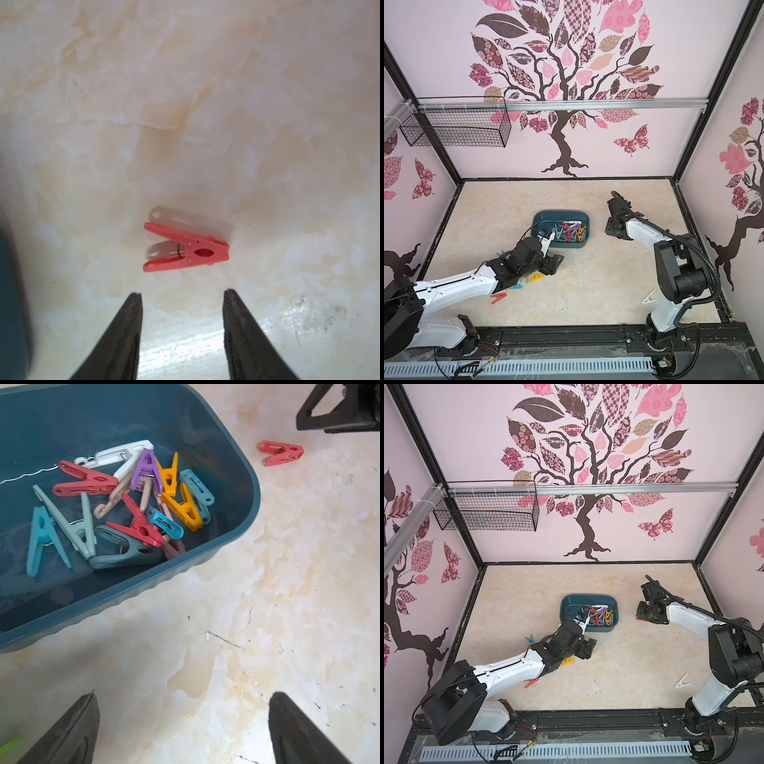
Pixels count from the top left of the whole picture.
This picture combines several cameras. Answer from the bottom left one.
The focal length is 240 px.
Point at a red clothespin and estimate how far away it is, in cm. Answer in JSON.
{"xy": [281, 452], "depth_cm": 29.4}
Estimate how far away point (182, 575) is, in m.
0.22
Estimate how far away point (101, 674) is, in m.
0.18
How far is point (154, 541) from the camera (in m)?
0.19
